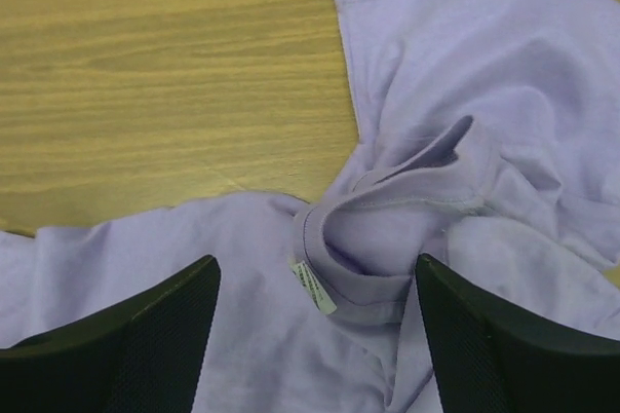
Laterally, the cloth located at (503, 82) lies away from the gripper tips by 97 millimeters to the right.
